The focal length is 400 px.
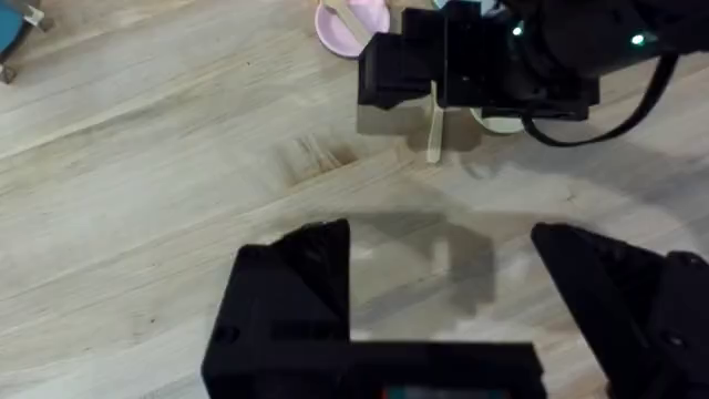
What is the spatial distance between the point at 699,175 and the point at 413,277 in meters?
0.325

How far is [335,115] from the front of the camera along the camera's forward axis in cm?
42.8

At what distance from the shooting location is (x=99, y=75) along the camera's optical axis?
427 millimetres

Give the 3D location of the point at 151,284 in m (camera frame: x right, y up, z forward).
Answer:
(-0.202, -0.081, 0.407)

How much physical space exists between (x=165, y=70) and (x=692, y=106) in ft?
1.867

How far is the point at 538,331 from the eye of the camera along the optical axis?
1.339 feet

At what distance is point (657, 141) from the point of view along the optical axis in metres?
0.432

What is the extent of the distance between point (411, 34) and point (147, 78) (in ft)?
0.998

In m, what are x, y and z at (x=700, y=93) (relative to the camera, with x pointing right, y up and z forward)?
(0.380, 0.119, 0.439)

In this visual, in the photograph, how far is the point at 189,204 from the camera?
41.6cm

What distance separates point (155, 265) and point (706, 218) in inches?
22.60

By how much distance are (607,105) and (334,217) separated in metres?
0.318

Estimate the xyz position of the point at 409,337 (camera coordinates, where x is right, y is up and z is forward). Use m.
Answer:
(0.058, -0.134, 0.405)

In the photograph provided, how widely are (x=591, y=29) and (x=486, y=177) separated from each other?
0.251 metres

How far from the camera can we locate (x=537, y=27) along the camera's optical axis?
8.05 inches

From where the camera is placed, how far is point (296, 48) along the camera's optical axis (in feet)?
1.427

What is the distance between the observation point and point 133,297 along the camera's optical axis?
406 millimetres

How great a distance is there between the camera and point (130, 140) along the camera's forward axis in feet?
1.382
